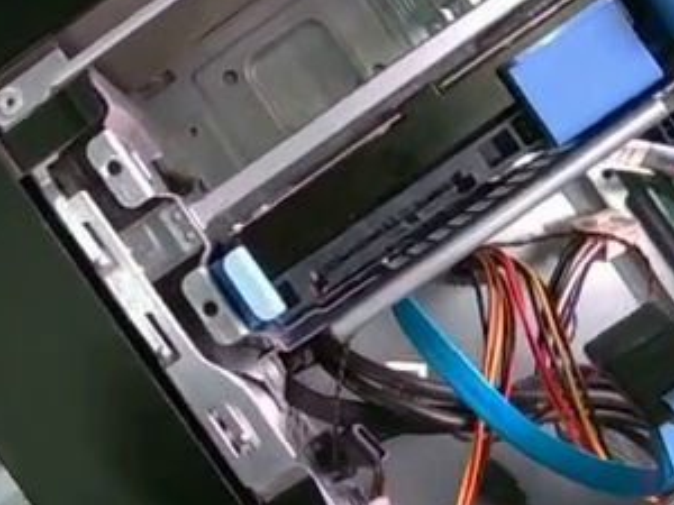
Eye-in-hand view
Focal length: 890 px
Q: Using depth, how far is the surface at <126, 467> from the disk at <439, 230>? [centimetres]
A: approx. 8.8 centimetres
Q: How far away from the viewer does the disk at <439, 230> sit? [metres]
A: approx. 0.209 metres
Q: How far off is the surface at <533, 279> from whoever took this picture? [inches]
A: approx. 11.6 inches
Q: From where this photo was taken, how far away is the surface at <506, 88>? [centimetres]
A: approx. 19.7 centimetres
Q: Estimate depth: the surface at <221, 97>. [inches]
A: approx. 13.6 inches
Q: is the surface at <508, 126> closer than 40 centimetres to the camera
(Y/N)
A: Y
